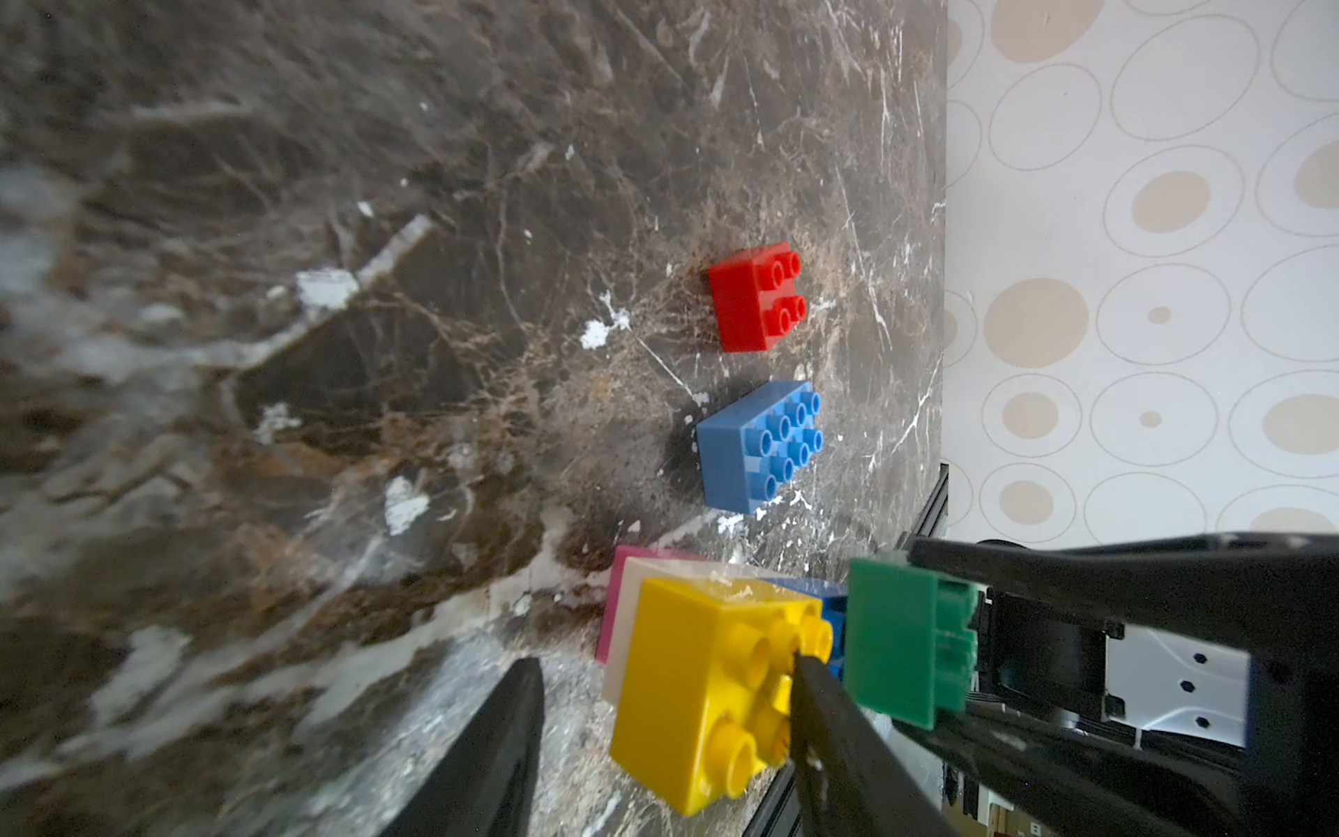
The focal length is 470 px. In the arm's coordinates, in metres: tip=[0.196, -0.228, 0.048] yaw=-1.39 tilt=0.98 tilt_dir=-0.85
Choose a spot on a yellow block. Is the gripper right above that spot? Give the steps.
Yellow block: at (722, 632)
Spot straight below the gripper: (663, 683)
Gap right in the image ≈ -0.002 m
Gap up in the image ≈ 0.015 m
Image right, in the arm's axes = (cos(yaw), sin(yaw)) = (cos(-1.39), sin(-1.39)) = (0.180, -0.984)
Image up, in the arm's axes = (-sin(yaw), cos(yaw)) = (0.984, 0.180)
Move = gap right · image right + gap up · image up = -0.002 · (0.180, -0.984) + 0.015 · (0.984, 0.180) = (0.014, 0.005) m
New position = tip + move = (0.196, -0.228) + (0.014, 0.005) = (0.210, -0.223) m
Length of the move = √(0.014² + 0.005²) = 0.015 m
Lined up (within 0.02 m)? 0.015 < 0.02, so yes
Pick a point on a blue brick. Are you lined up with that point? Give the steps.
Blue brick: at (755, 443)
Spot straight below the gripper: (663, 683)
Gap right in the image ≈ 0.073 m
Gap up in the image ≈ 0.040 m
Image right, in the arm's axes = (cos(yaw), sin(yaw)) = (cos(-1.39), sin(-1.39)) = (0.180, -0.984)
Image up, in the arm's axes = (-sin(yaw), cos(yaw)) = (0.984, 0.180)
Move = gap right · image right + gap up · image up = 0.073 · (0.180, -0.984) + 0.040 · (0.984, 0.180) = (0.052, -0.065) m
New position = tip + move = (0.196, -0.228) + (0.052, -0.065) = (0.248, -0.293) m
Length of the move = √(0.052² + (-0.065)²) = 0.083 m
Lined up (within 0.02 m)? 0.083 ≥ 0.02, so no
